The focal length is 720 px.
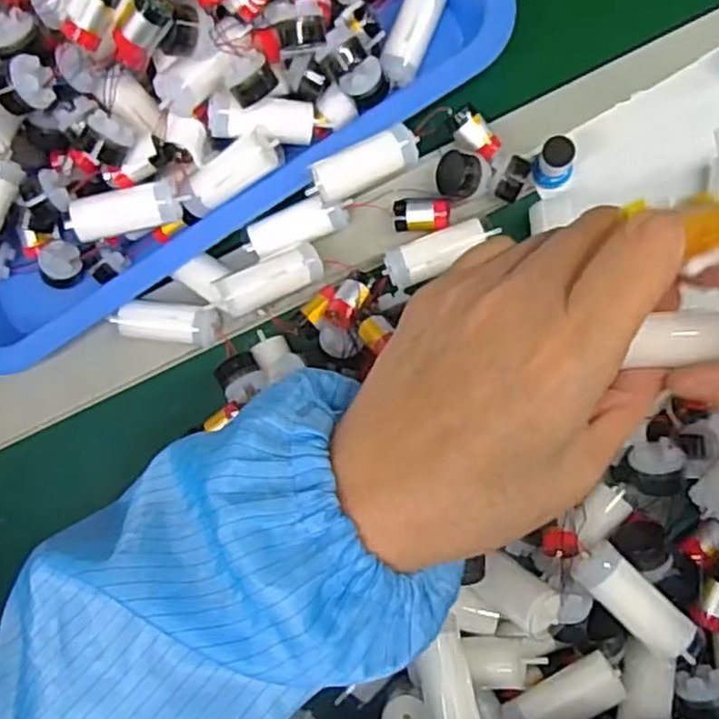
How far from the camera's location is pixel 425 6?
358 millimetres

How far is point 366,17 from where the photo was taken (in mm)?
341

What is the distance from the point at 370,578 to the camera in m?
0.213

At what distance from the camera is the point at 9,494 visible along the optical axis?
38.2 cm

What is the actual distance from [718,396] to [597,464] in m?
0.046

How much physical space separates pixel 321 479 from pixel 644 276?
111mm

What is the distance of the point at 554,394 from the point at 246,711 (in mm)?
145

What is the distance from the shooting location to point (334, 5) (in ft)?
1.107

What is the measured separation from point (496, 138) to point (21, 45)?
8.49 inches

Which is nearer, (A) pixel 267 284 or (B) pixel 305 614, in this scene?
(B) pixel 305 614

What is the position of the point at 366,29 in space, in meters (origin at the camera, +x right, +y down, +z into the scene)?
(0.003, -0.156, 0.341)

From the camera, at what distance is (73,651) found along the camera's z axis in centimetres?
23.9

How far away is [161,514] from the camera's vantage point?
24.0 centimetres

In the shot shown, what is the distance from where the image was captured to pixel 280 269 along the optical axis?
13.26 inches

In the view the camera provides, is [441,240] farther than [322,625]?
Yes

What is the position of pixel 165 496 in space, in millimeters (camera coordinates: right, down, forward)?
(-68, 48, 247)

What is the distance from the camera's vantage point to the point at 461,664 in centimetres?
29.2

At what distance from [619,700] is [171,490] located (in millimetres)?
199

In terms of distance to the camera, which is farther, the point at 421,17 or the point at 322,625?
the point at 421,17

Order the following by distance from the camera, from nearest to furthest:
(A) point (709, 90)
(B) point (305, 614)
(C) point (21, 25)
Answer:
(B) point (305, 614) < (C) point (21, 25) < (A) point (709, 90)

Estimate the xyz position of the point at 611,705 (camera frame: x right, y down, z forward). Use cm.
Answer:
(10.1, 14.0, 29.2)

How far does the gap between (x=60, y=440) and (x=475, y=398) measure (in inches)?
10.45

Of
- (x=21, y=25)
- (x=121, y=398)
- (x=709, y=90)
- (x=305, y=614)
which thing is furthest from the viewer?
(x=121, y=398)
